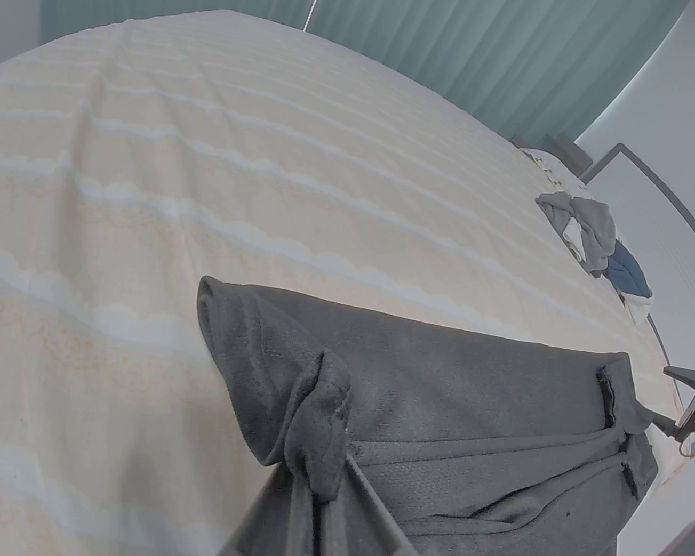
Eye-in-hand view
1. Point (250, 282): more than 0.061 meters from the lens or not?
Yes.
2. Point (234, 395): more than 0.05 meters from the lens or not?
Yes.
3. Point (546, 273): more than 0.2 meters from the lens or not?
Yes.
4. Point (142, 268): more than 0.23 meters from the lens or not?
No.
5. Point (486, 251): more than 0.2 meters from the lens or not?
Yes.
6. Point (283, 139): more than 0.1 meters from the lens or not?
Yes.
